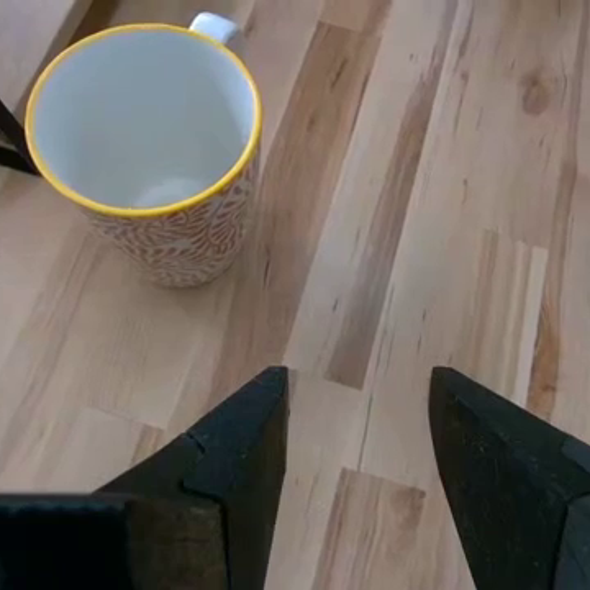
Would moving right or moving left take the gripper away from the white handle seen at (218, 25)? right
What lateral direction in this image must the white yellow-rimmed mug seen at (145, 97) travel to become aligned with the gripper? right
